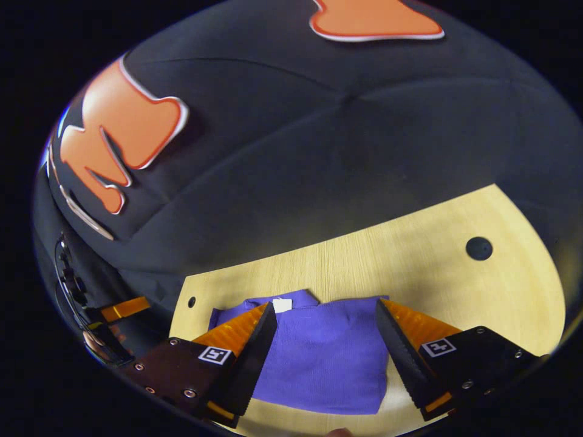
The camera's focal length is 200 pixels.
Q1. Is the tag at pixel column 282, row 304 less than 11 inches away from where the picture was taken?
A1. No

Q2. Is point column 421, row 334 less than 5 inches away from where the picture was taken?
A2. Yes

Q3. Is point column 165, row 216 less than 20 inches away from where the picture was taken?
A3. Yes

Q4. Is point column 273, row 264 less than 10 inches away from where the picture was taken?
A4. No

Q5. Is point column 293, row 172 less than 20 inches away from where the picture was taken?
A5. Yes

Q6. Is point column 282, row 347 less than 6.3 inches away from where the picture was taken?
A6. No

